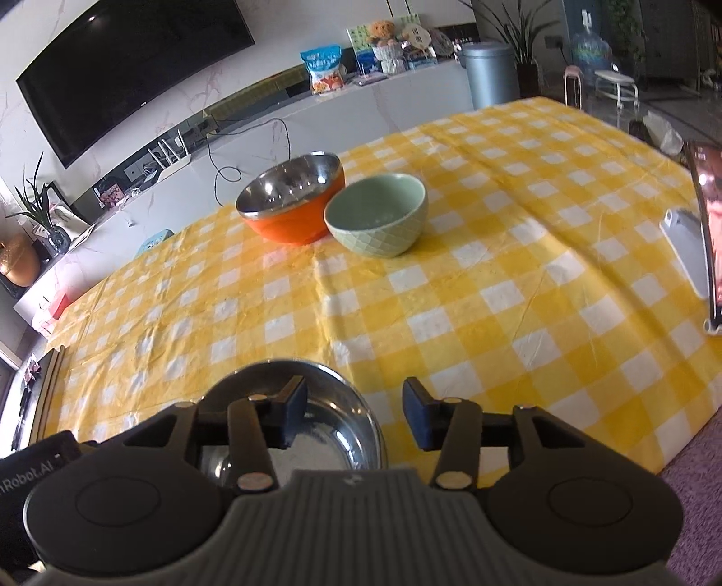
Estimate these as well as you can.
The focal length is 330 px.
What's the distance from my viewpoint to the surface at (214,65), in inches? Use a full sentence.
Along the camera's viewing axis, the surface at (214,65) is 46.2in out.
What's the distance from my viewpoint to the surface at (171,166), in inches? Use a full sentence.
Along the camera's viewing axis, the surface at (171,166) is 52.6in out.
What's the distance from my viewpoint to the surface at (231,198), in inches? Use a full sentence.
Along the camera's viewing axis, the surface at (231,198) is 55.8in out.
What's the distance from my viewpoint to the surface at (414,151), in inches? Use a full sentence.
Along the camera's viewing axis, the surface at (414,151) is 17.6in out.
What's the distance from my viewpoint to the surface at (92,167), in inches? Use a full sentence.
Along the camera's viewing axis, the surface at (92,167) is 50.4in out.
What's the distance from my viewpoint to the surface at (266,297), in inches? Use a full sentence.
Along the camera's viewing axis, the surface at (266,297) is 13.0in out.
